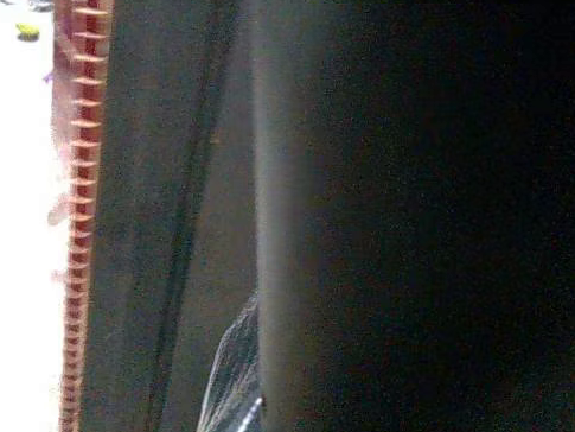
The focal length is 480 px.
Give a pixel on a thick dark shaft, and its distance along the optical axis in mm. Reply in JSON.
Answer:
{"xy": [423, 224], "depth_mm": 65}

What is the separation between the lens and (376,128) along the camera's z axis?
0.205 ft

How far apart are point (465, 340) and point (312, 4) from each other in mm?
51

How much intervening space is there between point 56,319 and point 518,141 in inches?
21.94

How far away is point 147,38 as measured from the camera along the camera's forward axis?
37.1 cm

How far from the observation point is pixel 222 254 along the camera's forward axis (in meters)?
0.478

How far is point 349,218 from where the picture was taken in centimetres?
6.7

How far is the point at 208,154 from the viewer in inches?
17.03

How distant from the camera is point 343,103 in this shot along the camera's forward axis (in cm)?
6.3

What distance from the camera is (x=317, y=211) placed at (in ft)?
0.224

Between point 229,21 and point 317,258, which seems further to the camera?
point 229,21

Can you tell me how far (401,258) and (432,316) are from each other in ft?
0.033

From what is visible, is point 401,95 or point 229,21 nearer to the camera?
point 401,95

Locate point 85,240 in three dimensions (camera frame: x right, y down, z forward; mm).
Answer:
(-185, 22, 451)

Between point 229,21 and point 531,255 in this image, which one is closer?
point 531,255

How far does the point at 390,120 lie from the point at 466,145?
0.010 meters

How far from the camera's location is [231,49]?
38.6cm

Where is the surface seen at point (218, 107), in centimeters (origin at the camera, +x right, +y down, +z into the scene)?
(-5.8, -9.2, 41.0)
